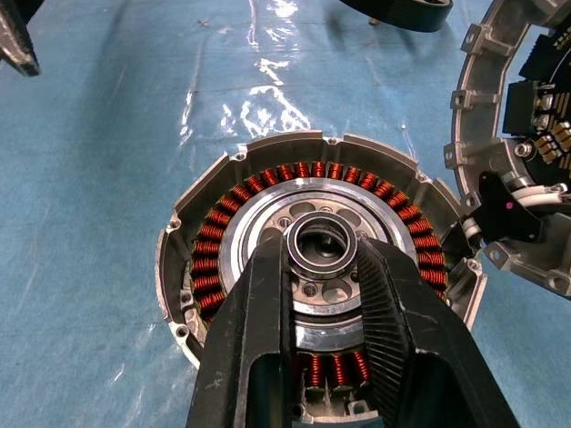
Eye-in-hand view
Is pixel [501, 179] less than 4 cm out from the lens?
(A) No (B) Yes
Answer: A
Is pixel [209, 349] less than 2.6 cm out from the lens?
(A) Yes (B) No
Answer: B
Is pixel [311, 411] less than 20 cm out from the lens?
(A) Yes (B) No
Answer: A
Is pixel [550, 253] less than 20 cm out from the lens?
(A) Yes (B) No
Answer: A
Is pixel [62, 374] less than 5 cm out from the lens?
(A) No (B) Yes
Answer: A
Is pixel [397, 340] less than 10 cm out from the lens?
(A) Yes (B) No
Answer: A
